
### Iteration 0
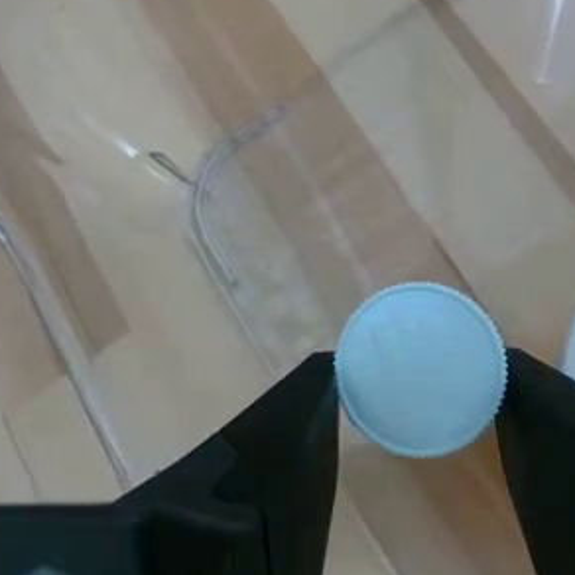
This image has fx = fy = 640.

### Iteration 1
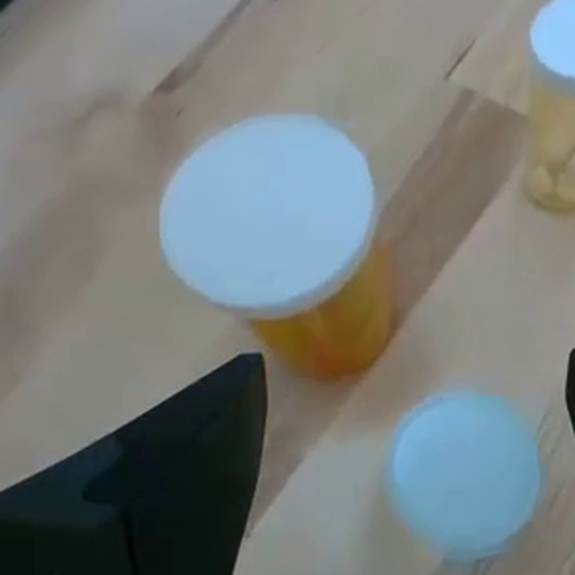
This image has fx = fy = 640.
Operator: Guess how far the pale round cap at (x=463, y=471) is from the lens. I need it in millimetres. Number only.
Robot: 107

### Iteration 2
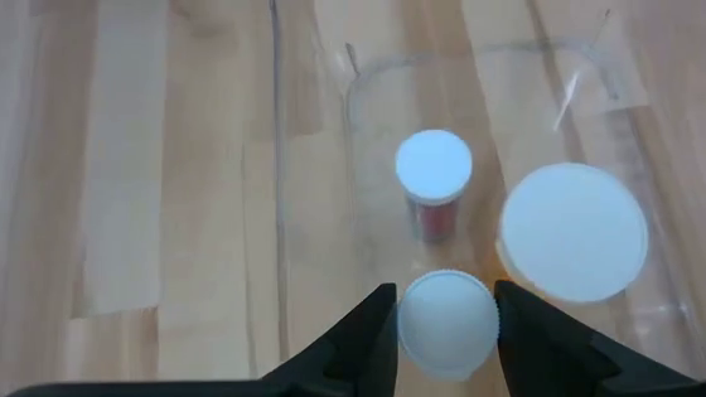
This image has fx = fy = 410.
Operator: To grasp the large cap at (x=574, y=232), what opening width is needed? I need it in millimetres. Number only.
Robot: 44
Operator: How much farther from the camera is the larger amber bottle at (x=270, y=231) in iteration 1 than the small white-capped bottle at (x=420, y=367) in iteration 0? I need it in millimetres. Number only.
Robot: 36
